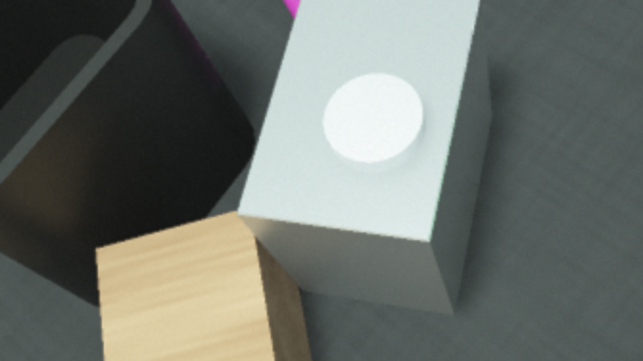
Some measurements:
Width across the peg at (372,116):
1.1 inches
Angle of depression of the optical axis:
61 degrees
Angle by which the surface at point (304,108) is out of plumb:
90 degrees
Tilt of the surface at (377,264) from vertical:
0 degrees
